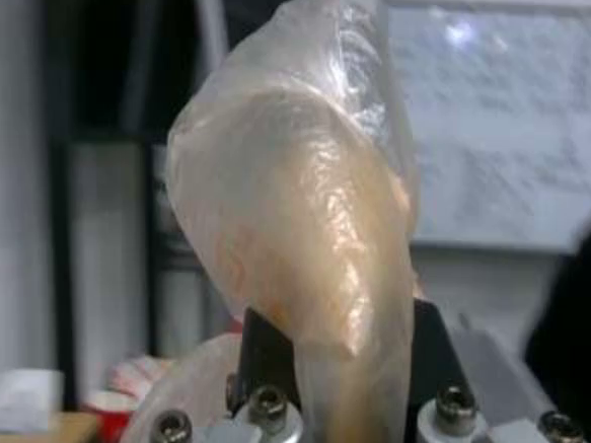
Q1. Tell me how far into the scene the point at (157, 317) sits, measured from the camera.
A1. 4.7 feet from the camera.

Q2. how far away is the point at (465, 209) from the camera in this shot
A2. Close to 8.1 feet.

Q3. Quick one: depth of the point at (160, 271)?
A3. About 4.7 feet.

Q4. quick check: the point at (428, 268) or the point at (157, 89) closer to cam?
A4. Going with the point at (157, 89).

